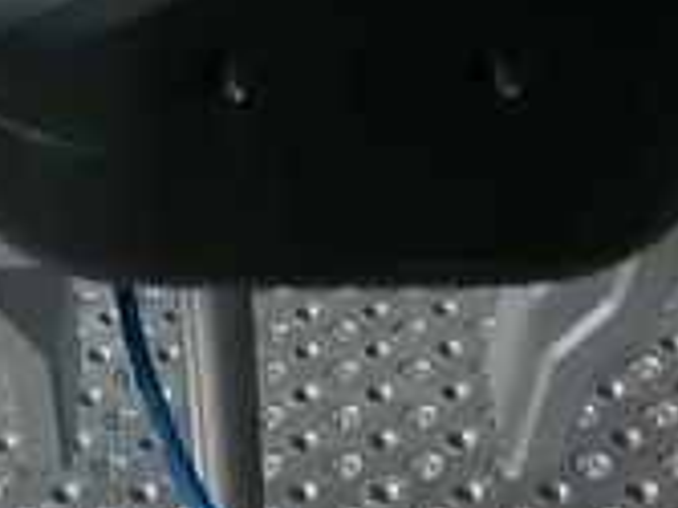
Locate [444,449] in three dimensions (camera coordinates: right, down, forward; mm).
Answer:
(27, 49, 313)

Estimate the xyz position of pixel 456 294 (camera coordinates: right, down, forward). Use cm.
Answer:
(3.5, 1.2, 37.4)

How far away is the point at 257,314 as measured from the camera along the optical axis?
36.8cm

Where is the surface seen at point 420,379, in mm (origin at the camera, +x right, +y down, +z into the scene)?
(22, 35, 341)

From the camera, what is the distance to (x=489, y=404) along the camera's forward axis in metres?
0.33

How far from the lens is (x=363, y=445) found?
31.6 centimetres

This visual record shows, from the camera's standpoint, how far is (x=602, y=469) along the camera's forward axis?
311 millimetres

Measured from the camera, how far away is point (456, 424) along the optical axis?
32.2 centimetres

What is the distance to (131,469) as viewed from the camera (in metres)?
0.31

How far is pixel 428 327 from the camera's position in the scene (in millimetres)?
361

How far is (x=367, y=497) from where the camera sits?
299mm

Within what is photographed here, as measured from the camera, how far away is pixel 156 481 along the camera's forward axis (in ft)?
1.00
